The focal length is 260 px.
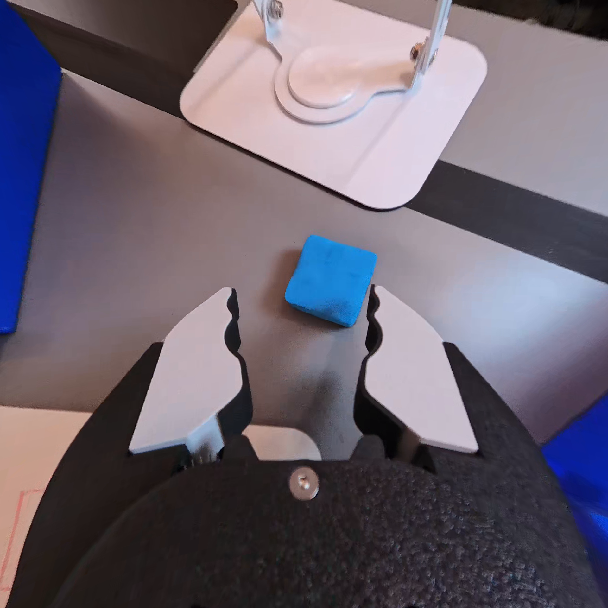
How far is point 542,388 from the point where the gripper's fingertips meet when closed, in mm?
162

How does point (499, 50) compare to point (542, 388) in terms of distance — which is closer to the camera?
point (542, 388)

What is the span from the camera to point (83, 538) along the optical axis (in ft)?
0.150

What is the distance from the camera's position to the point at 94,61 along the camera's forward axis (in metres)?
0.255

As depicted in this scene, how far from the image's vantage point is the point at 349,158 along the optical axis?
20.2 cm

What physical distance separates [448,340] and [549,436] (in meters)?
0.078

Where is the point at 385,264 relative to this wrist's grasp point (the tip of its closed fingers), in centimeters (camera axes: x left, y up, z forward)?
(-5.9, 2.1, 4.2)

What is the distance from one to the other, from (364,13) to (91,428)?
0.349 meters

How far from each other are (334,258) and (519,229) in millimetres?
135

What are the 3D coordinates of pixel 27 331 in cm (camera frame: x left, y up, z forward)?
(22.1, -2.2, 20.4)

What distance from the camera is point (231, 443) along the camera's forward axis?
0.193 ft

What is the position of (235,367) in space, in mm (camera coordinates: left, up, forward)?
(21, -20, 80)

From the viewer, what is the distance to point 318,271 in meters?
0.169

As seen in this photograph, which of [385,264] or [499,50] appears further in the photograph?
[499,50]

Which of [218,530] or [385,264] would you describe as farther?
[385,264]

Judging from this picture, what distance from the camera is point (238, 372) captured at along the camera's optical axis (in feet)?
0.255

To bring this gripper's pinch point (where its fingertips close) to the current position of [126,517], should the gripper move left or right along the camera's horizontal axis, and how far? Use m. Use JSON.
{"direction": "left", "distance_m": 0.031}

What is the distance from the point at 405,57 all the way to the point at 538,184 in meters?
0.147

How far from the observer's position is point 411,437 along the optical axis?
0.062m

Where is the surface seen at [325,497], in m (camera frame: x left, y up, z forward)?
(-0.004, -0.036, 0.047)

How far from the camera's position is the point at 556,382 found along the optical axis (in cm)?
16.0

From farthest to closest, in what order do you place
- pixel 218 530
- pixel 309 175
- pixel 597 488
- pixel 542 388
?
pixel 309 175
pixel 542 388
pixel 597 488
pixel 218 530

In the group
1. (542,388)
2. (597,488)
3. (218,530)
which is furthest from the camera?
(542,388)

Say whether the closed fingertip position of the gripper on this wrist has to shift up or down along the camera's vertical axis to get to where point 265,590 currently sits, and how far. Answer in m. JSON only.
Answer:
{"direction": "down", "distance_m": 0.051}

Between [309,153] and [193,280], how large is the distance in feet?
0.452

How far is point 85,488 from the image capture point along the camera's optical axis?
52 millimetres

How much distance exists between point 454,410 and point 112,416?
8.9cm
